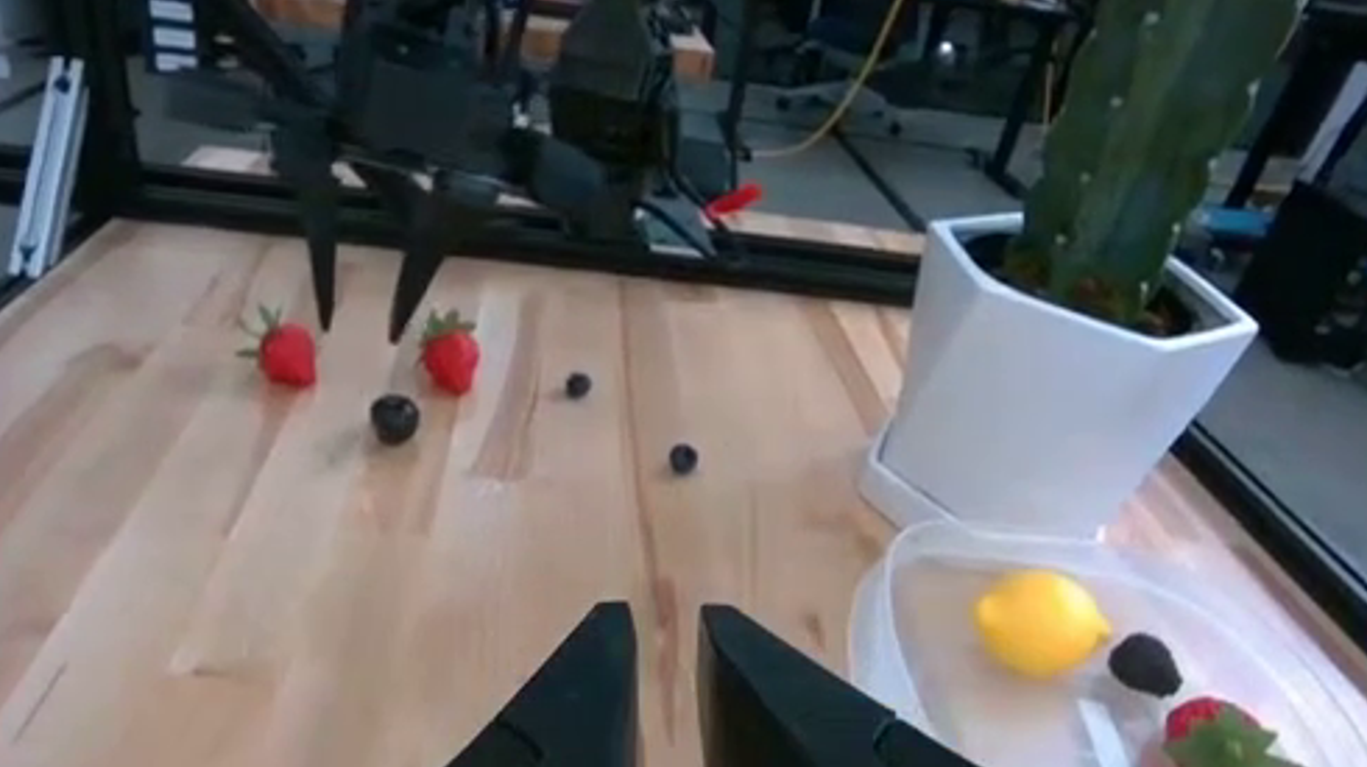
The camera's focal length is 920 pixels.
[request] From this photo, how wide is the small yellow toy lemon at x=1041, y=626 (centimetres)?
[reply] 4.5
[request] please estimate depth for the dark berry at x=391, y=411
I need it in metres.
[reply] 0.466
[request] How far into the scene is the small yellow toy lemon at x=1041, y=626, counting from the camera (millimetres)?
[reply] 370
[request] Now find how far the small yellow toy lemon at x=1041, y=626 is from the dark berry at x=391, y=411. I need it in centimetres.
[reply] 31.6
